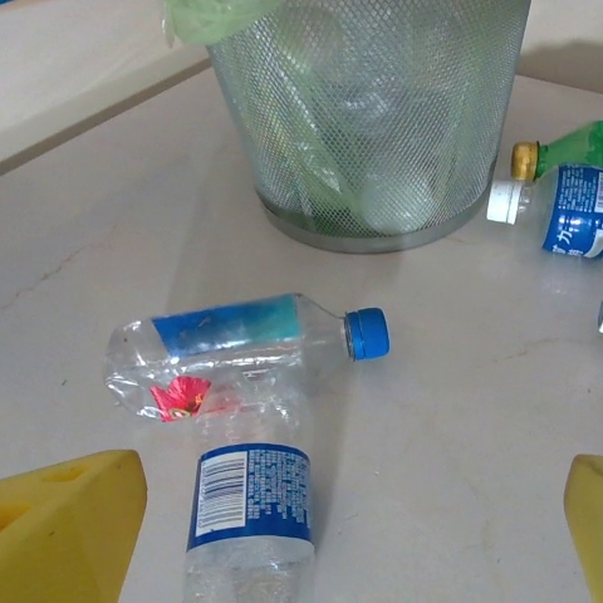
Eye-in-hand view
If I drag the blue cap at pixel x=367, y=323 straight toward the blue-labelled bottle at pixel x=160, y=363, which way does it move in the image, left or right? Answer: Left.
Hit the blue-labelled bottle at pixel x=160, y=363 from its right side, as seen in the image: would it move toward the picture's middle? Answer: No.
